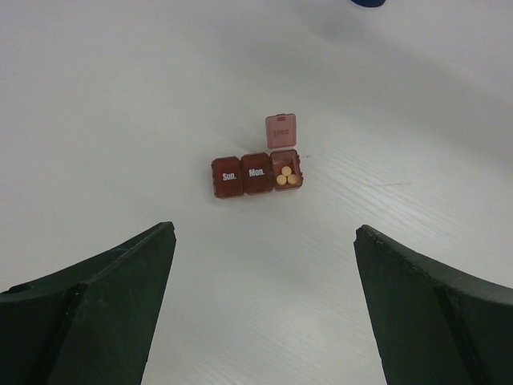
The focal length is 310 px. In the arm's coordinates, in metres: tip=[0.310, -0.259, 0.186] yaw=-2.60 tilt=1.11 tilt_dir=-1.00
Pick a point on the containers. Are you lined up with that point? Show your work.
Containers: at (240, 175)
Spot straight below the gripper: (272, 252)
Offset right in the image: about -0.030 m
Offset up in the image: about 0.073 m
Image right, in the arm's axes = (cos(yaw), sin(yaw)) = (cos(-2.60), sin(-2.60)) = (-0.857, -0.516)
Image up, in the arm's axes = (-sin(yaw), cos(yaw)) = (0.516, -0.857)
Move = offset right * image right + offset up * image up = -0.030 * (-0.857, -0.516) + 0.073 * (0.516, -0.857) = (0.063, -0.047) m
Target = tip + move = (0.310, -0.259) + (0.063, -0.047) = (0.373, -0.306) m
Distance to move = sqrt(0.063^2 + (-0.047)^2) = 0.079 m
Lined up (within 0.02 m)? 0.079 >= 0.02, so no
